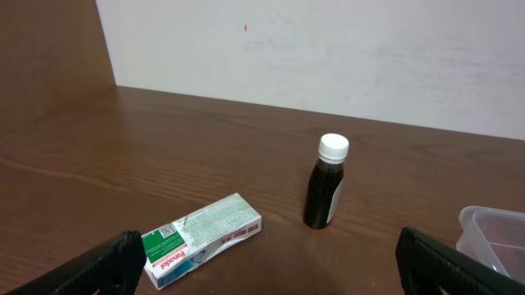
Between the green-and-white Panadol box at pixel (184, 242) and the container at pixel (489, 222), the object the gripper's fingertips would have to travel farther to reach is the container.
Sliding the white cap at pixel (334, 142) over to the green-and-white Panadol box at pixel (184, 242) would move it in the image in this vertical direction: down.
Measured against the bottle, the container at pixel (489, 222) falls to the right in the image.
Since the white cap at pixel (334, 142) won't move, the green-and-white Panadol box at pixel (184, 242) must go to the right in the image to meet it.
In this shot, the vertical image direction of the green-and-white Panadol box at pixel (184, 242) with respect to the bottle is down.
